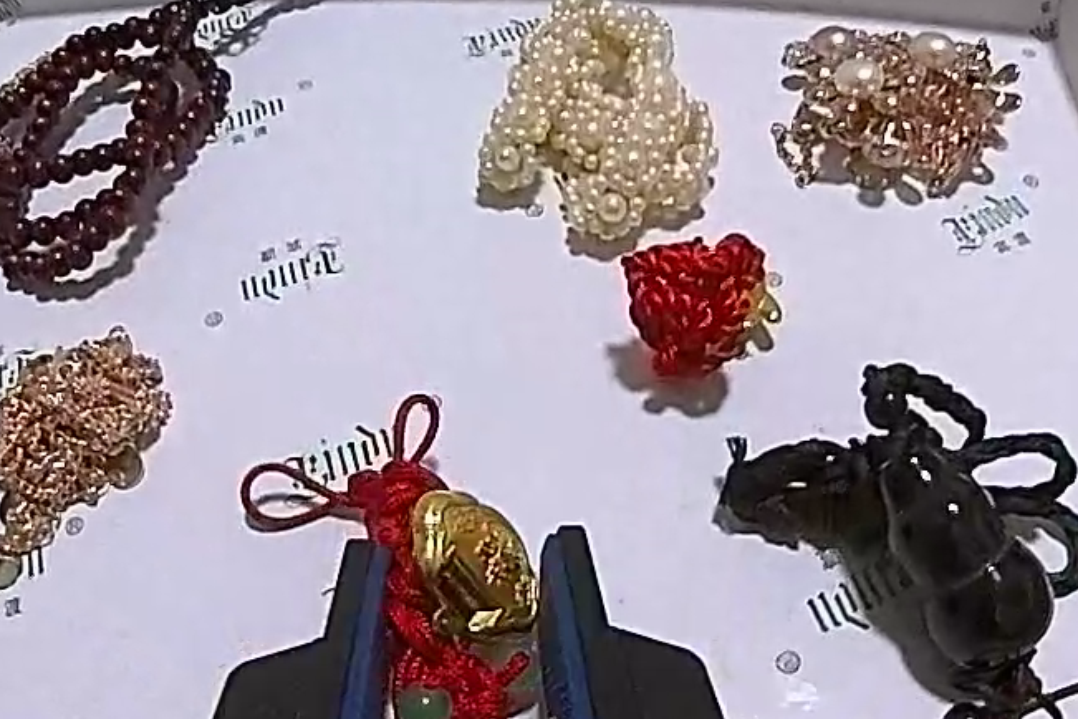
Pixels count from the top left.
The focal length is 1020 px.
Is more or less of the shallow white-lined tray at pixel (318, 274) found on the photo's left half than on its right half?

more

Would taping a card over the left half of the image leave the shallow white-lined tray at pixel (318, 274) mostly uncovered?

no

